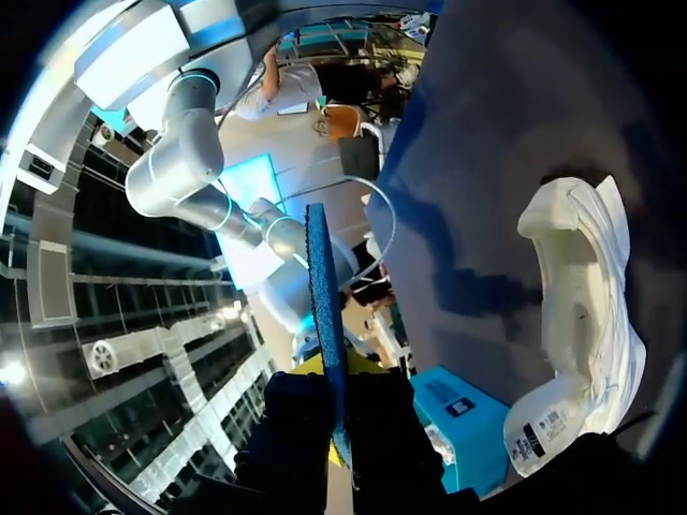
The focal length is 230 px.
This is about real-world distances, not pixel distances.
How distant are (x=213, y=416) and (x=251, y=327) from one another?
3435mm

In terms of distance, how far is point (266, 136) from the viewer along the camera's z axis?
2035 mm

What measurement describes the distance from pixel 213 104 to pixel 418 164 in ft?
1.461

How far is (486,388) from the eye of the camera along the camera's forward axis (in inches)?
14.52

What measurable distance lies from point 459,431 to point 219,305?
7560mm

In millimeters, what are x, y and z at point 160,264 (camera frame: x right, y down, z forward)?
(-4825, 45, 4651)

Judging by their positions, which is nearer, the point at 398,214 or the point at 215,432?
the point at 398,214

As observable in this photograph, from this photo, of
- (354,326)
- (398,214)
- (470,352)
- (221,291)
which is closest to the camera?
(470,352)

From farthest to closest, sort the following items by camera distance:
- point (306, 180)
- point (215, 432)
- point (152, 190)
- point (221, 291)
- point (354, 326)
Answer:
point (221, 291), point (215, 432), point (354, 326), point (306, 180), point (152, 190)

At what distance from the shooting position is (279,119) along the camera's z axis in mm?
2070

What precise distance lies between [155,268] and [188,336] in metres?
2.006

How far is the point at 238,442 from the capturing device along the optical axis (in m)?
4.573

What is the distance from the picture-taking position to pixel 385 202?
707 mm

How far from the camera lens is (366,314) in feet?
7.144

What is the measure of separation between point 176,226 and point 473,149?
23.474ft

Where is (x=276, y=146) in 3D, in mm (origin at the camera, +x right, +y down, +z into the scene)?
(-659, -1177, 2020)

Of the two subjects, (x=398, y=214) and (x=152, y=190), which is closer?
(x=152, y=190)

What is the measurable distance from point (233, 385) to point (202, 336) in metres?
1.677

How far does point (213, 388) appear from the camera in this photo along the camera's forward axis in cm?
466.8

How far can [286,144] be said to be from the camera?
2029mm

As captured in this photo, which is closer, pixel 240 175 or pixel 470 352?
pixel 470 352

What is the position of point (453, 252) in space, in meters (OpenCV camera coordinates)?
(0.224, -0.020, 0.417)

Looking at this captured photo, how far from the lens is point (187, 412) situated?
135.63 inches
